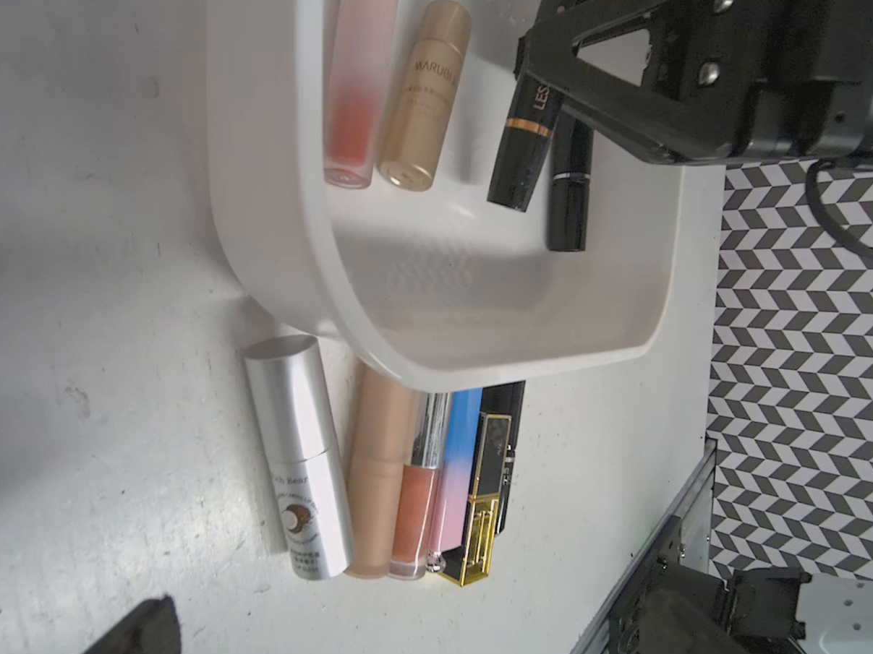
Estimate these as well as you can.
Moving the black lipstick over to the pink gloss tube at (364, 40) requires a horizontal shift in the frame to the left.
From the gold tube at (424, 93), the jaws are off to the left as seen in the photo.
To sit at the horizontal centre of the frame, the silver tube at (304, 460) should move right.
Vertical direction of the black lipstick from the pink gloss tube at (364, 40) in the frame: down
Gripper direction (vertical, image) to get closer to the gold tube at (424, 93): up.
